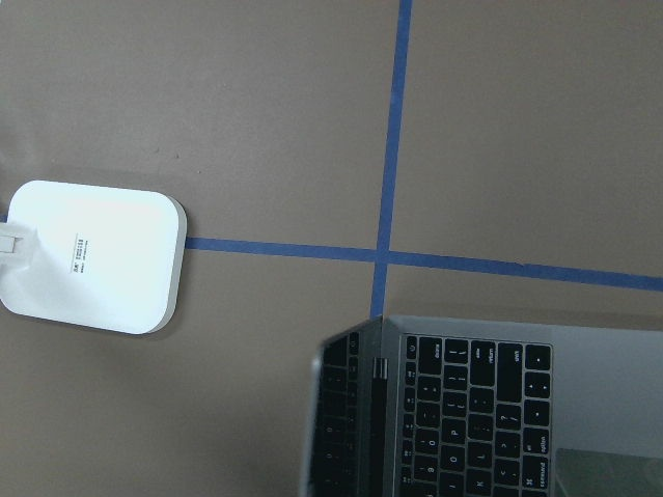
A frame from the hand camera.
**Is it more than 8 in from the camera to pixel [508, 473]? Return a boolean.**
true

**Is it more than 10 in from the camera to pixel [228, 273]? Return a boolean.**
true

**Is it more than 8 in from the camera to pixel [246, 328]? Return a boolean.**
true

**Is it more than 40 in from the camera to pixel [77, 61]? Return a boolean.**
false

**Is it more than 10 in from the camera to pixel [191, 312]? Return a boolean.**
true

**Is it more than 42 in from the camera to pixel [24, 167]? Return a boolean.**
false

